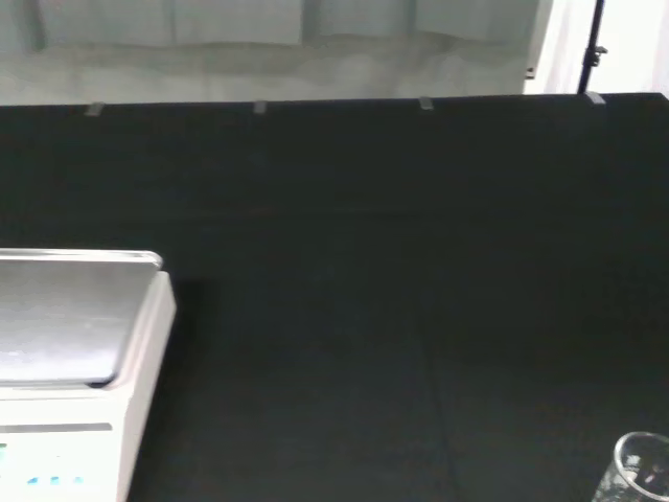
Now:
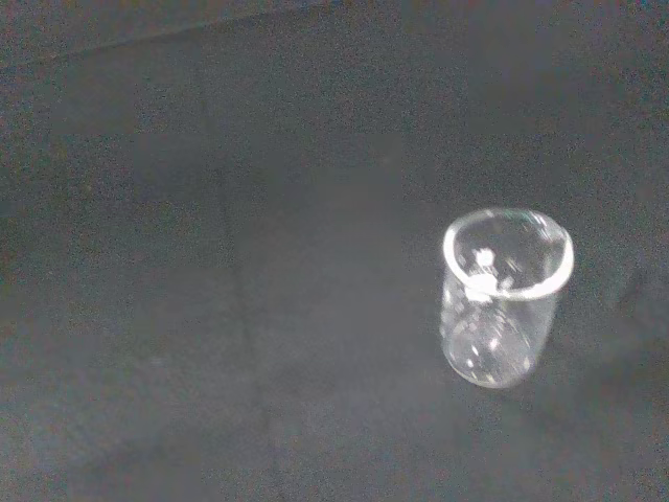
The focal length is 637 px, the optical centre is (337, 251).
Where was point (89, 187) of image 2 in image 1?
[334, 326]
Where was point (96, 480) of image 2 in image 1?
out of view
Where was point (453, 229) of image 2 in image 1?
[623, 437]
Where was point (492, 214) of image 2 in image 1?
[649, 434]
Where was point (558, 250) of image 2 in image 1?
out of view
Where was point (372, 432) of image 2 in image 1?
out of view
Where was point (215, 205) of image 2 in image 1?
[424, 360]
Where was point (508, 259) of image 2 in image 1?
[654, 466]
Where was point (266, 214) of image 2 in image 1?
[461, 377]
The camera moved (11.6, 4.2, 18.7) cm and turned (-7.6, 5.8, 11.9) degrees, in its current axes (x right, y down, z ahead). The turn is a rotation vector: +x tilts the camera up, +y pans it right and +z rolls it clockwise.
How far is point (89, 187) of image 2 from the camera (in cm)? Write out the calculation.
Same point in image 1: (334, 326)
Lens distortion: small
Corrected for the turn = (334, 326) rotated by (7.6, -5.8, -11.9) degrees = (277, 248)
Shift in x = 277 - 89 = 188 px
Pixels from centre = 277 - 337 = -60 px
Depth = (focal length · move right - pixels from centre · move ahead) / shift = (637 · 11.6 - (-60) · 18.7) / 188 = (7389.2 - (-1122)) / 188 = 8511.2 / 188 = 45.3 cm
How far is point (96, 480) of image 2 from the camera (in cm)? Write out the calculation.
Same point in image 1: out of view, so can't triangulate
Depth by eye ≈ 30.6 cm
